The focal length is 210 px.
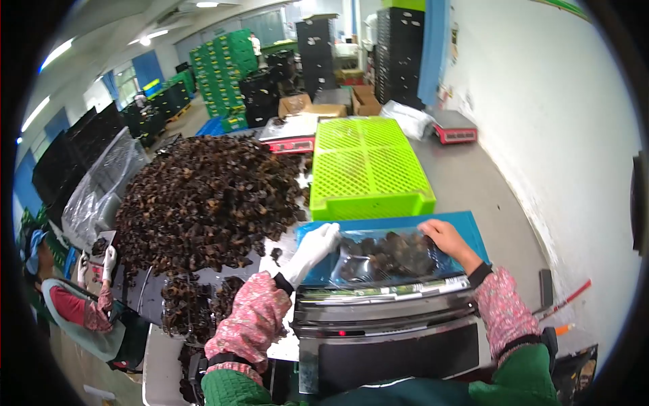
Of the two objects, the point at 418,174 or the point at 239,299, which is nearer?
the point at 239,299

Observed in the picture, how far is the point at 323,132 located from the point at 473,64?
1.061 m

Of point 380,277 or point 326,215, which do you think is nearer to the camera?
point 380,277

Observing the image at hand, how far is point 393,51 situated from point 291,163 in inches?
55.09

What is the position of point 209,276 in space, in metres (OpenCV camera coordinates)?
(-0.438, 0.264, 0.622)

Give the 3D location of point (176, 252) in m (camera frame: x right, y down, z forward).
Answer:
(-0.602, 0.193, 0.634)

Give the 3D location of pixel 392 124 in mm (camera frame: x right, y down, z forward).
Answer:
(276, -351, 853)

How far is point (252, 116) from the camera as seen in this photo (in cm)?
275.7

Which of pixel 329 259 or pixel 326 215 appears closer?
pixel 329 259

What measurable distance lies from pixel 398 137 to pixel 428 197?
12.88 inches

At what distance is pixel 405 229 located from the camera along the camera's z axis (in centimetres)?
48.7

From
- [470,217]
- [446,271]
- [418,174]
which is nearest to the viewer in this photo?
[446,271]

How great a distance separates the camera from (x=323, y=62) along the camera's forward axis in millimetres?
2082

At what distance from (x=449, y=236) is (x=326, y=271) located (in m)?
0.278

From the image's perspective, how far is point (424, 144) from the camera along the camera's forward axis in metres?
1.071

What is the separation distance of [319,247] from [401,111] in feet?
3.141

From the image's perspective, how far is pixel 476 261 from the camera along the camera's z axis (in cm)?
33.3

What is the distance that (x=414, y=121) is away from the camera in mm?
974

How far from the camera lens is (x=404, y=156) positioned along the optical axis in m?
0.696

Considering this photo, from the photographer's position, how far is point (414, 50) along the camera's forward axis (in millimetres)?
1274

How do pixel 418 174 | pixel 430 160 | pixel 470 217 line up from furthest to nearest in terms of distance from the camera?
pixel 430 160 → pixel 418 174 → pixel 470 217

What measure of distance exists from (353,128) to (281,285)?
712mm

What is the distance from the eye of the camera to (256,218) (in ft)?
2.390
